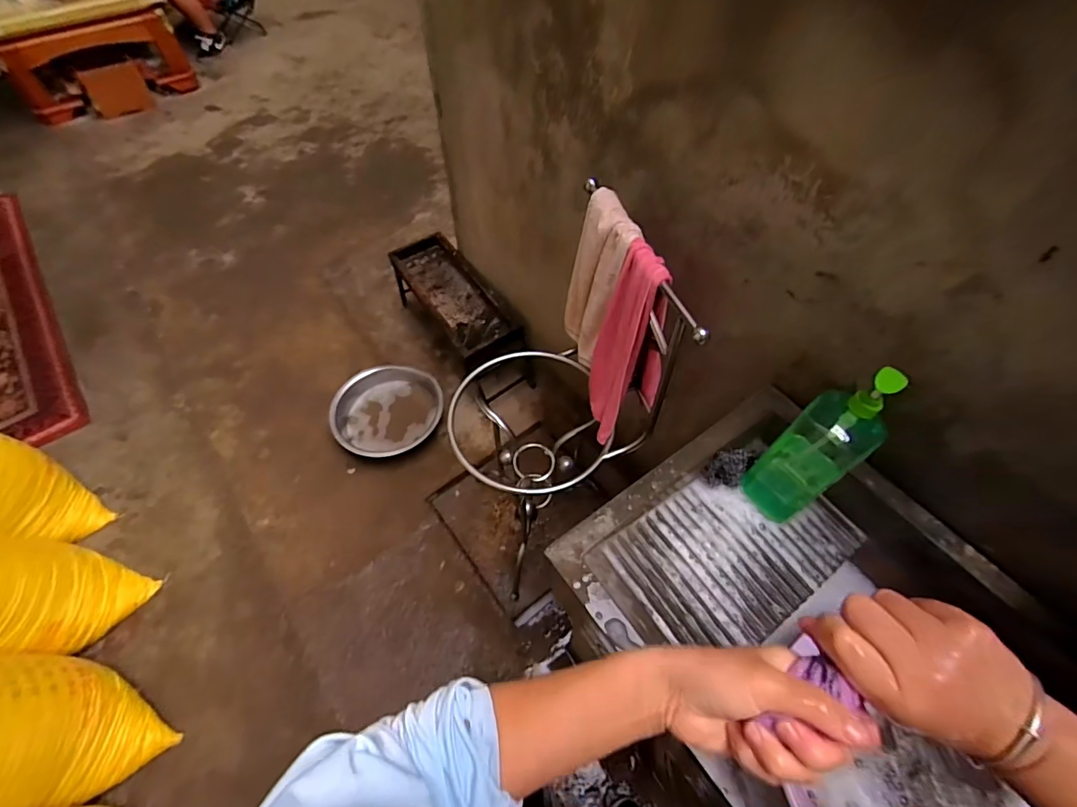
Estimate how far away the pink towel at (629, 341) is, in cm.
88.5
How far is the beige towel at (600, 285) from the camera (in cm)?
92.6
